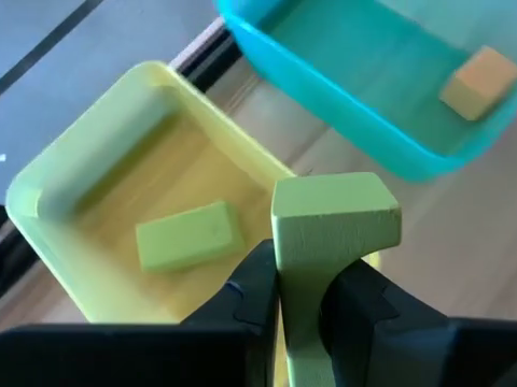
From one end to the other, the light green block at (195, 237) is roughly 6.3 cm.
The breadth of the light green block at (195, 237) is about 3.3 cm.
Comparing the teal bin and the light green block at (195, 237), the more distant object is the teal bin.
